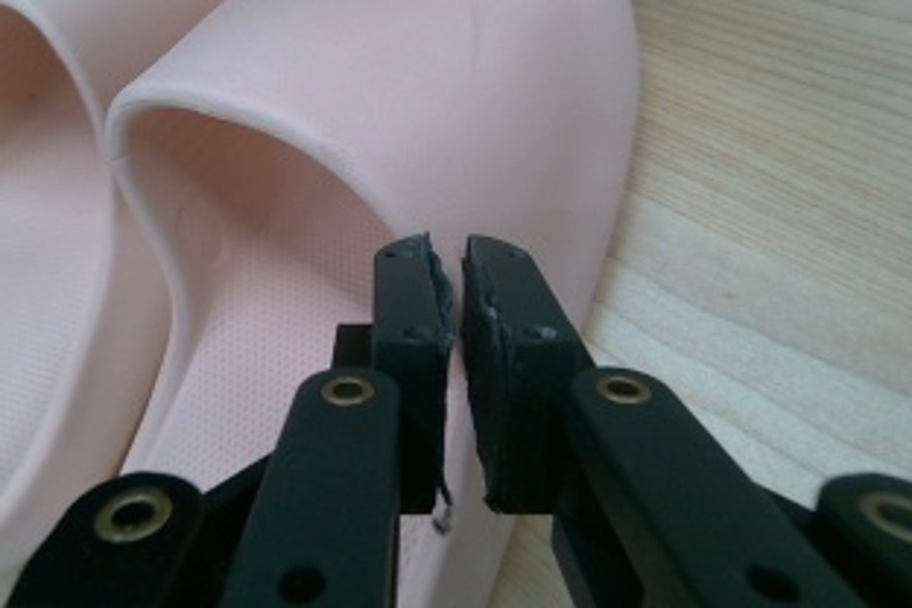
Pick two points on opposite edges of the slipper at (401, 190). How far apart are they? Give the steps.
Actual span ≈ 11.6 cm
Edges: (133, 205), (623, 178)
Apparent span = √((623 − 133)² + (205 − 178)²) = 491 px
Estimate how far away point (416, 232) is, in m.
0.093
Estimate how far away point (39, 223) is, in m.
0.201
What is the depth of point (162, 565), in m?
0.051
